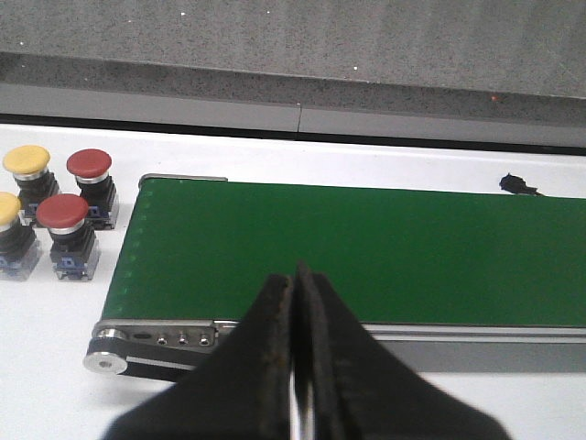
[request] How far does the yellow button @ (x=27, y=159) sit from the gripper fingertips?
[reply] approx 38.2 cm
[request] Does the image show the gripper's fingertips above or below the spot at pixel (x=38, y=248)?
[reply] In the image, the gripper's fingertips are below the spot at pixel (x=38, y=248).
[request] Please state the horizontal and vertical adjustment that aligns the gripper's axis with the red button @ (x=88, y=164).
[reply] To line the gripper up with the red button @ (x=88, y=164) in its own frame, it should move 18.2 cm left and 4.1 cm down.
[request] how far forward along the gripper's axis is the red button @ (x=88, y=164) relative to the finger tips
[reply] 30.4 cm more.
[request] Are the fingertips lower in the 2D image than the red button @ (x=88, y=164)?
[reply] Yes.
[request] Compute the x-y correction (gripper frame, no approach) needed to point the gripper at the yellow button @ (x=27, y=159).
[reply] It's 23.3 cm left and 3.6 cm down in the gripper's frame.
